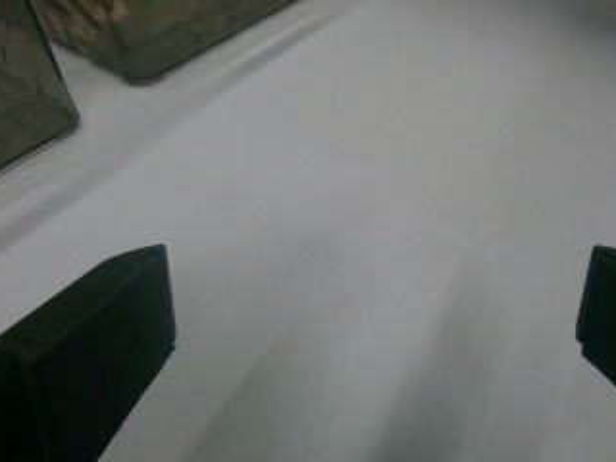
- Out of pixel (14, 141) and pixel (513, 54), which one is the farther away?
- Pixel (513, 54)
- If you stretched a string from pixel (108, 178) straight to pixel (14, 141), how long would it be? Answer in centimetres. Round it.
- 4 centimetres
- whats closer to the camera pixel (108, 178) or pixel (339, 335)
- Pixel (339, 335)
